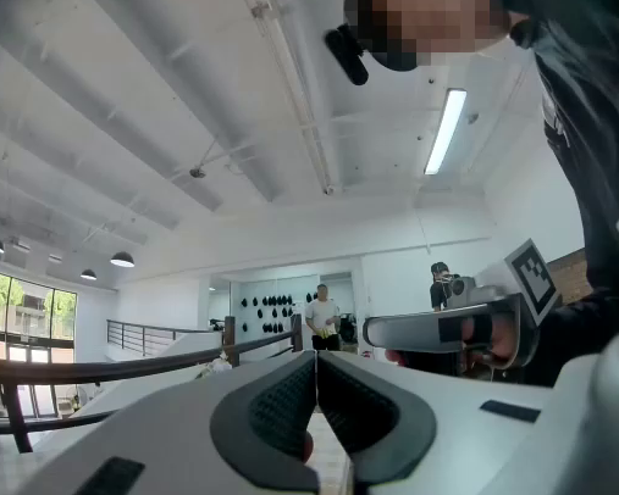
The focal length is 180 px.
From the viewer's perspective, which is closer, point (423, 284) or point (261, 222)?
point (423, 284)

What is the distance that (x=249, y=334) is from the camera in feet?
15.82

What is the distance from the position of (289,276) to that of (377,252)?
2820 mm

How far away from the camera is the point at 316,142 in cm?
233.6

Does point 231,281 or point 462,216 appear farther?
point 231,281

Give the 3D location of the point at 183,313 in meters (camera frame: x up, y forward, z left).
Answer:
(-1.495, 3.665, 2.933)

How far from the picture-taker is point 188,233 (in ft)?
13.58

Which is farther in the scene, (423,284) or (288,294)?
(288,294)

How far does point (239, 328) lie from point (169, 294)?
85.77 inches

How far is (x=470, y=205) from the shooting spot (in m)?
2.74

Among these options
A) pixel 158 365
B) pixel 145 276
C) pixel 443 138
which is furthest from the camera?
pixel 145 276

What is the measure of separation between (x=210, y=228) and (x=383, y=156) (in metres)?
3.82

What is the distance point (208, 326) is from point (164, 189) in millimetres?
3164

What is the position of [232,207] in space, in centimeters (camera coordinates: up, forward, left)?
(91.4, 401.7, 173.7)

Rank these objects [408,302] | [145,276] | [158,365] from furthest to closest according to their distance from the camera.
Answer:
[145,276] → [408,302] → [158,365]

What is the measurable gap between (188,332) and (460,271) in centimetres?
531.8

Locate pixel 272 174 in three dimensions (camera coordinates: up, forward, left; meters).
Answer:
(1.324, 3.247, 0.664)

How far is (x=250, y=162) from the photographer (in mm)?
2919

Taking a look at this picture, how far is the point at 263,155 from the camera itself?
2.81m

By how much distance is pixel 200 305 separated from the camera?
3.82 meters

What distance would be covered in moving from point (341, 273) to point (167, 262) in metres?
4.70

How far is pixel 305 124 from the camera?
6.872ft

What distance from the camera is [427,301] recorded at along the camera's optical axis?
2.48 metres
